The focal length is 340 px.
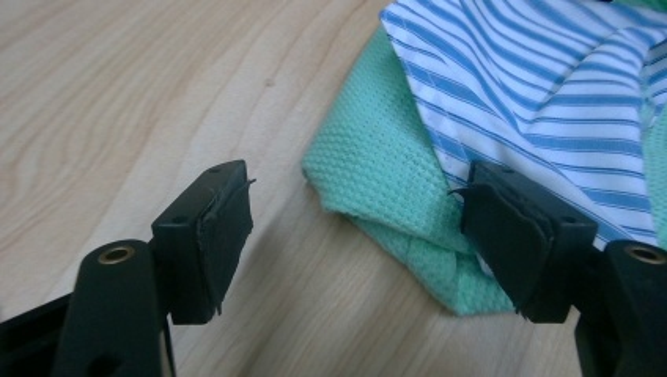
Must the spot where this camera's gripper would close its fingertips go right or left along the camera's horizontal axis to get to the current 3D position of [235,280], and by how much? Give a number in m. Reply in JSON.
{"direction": "left", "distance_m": 0.041}

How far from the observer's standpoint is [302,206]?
0.118m

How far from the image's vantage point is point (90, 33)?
14.4 centimetres

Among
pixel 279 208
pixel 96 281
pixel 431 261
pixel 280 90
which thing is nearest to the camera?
pixel 96 281

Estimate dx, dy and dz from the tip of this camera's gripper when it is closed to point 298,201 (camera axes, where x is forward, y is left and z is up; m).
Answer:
(0.007, 0.022, -0.003)

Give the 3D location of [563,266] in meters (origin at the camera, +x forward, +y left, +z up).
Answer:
(0.065, -0.044, -0.015)

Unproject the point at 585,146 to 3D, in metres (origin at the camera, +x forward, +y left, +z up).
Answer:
(0.107, -0.080, 0.013)

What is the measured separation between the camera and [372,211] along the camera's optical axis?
0.094 meters

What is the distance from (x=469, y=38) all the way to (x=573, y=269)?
8.8cm

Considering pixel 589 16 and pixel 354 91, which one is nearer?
pixel 354 91

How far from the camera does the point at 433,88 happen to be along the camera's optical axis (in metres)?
0.100

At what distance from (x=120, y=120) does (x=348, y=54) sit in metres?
0.095

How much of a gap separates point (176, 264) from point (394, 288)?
6.7cm

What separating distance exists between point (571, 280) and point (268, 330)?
7.9 cm

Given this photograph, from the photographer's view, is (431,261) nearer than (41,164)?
Yes

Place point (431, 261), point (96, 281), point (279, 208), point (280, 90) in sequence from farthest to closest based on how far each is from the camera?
point (280, 90), point (279, 208), point (431, 261), point (96, 281)

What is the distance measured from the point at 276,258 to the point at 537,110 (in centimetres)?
10.4

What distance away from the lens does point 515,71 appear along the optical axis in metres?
0.126

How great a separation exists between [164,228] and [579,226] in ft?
0.258

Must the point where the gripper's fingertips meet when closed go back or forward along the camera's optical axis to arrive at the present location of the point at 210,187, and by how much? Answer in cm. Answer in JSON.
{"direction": "back", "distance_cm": 3.2}

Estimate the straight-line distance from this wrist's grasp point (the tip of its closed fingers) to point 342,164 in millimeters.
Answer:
18

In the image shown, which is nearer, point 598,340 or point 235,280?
point 598,340

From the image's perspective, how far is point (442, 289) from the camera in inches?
3.77

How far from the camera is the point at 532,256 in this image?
6.8 centimetres

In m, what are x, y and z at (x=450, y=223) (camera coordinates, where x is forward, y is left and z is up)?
(0.094, -0.032, -0.010)

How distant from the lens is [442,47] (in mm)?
107

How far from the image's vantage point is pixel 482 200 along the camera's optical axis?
0.273 feet
